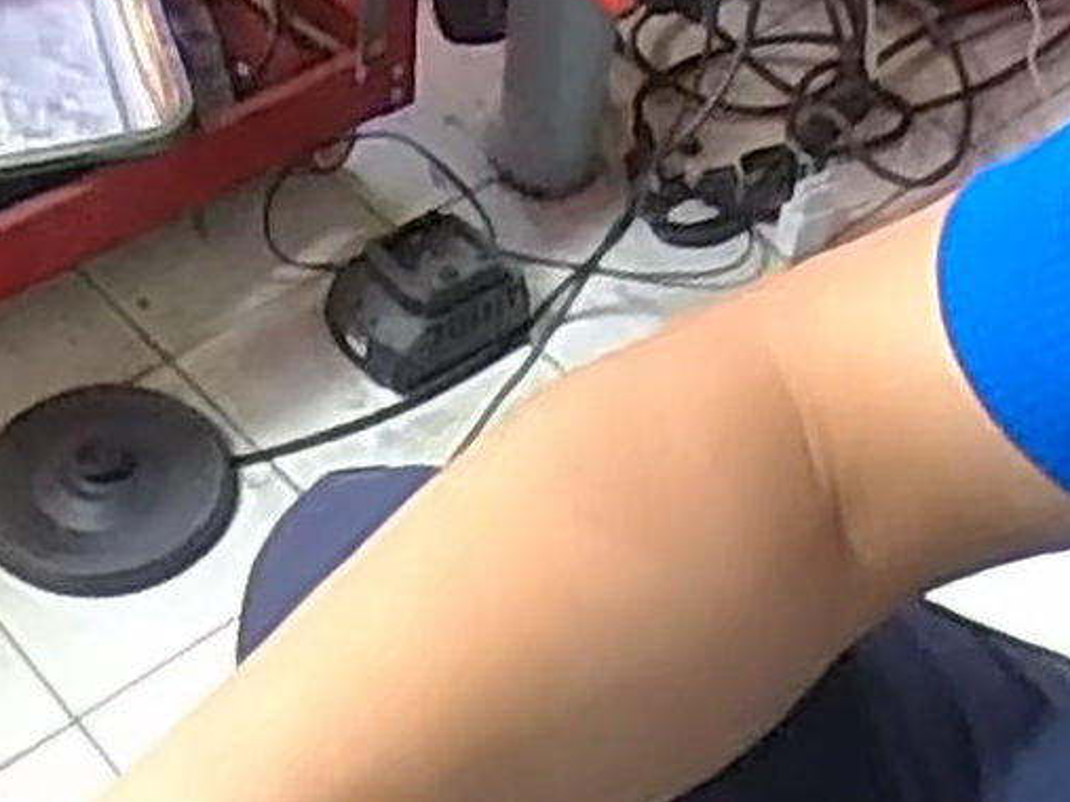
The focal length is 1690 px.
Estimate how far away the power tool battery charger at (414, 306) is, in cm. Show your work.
Edges: (342, 353), (511, 258)
True span ≈ 12.9 cm
Span in the image = √((511 - 342)² + (353 - 258)²) = 194 px
Distance = focal length · true span / span in the image = 1690 · 12.9 / 194 = 112.4 cm
